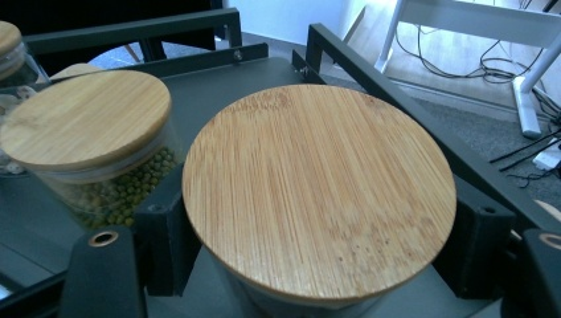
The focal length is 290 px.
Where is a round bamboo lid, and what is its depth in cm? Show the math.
Location: (320, 188)
Endpoints: (183, 183), (454, 206)
Span in the image = √((454 − 183)² + (206 − 183)²) = 272 px
Real span ≈ 5.4 cm
Depth = focal length × real span ÷ span in the image = 290 × 5.4 ÷ 272 = 5.8 cm
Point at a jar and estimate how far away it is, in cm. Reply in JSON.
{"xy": [87, 135], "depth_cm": 11.3}
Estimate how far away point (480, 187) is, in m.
0.143
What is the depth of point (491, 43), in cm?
189.7
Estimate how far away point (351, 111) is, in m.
0.072
